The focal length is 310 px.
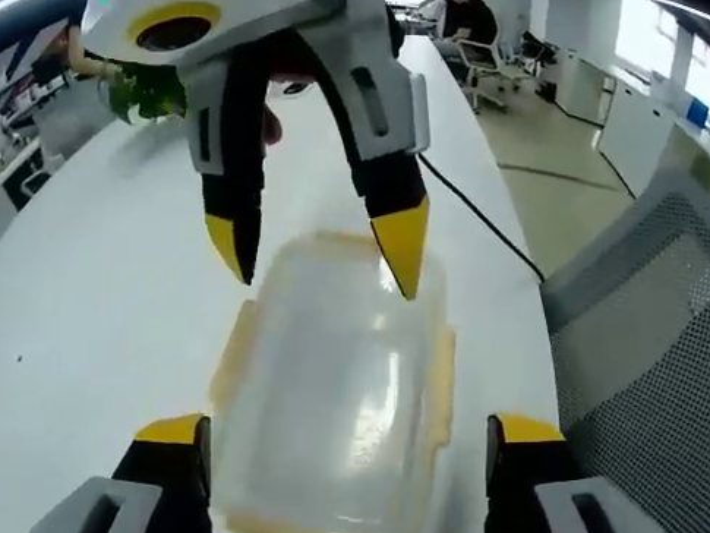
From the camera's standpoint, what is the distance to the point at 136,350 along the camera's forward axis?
0.742 ft

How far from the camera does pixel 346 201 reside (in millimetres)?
338

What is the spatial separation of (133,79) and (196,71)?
0.499 m

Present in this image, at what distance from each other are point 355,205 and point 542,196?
74.23 inches

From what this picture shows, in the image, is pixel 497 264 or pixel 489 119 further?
pixel 489 119

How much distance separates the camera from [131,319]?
9.77 inches

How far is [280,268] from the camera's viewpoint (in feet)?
0.915

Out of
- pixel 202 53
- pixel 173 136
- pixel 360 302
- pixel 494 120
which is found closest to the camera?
pixel 202 53

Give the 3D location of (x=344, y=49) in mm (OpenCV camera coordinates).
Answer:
(-4, -72, 85)

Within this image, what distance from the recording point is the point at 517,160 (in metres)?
1.990

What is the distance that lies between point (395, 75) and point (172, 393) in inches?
10.03

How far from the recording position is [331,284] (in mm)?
264

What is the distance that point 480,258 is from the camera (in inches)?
10.82

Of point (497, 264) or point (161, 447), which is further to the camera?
point (497, 264)

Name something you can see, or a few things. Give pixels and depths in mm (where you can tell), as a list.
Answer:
- black cable (482, 217)
- clear plastic container (337, 406)
- green plant (144, 91): 414 mm
- white table (79, 314)
- grey mesh chair (665, 358)

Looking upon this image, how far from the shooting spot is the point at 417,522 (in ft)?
0.458

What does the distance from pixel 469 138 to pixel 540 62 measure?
12.662 ft

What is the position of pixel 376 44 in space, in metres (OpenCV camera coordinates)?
(0.007, -0.072, 0.082)
